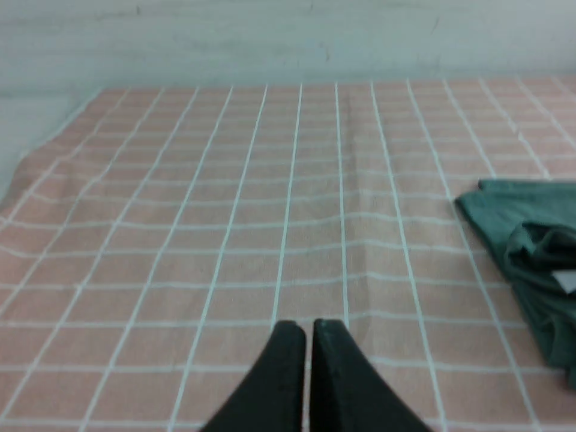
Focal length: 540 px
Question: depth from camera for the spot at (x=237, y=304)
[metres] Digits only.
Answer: 0.366

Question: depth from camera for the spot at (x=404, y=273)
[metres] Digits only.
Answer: 0.385

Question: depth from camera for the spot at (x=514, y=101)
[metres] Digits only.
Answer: 0.660

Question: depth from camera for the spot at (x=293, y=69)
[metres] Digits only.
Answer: 0.753

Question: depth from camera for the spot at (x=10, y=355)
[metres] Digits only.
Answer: 0.337

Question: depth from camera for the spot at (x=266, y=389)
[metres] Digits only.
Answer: 0.085

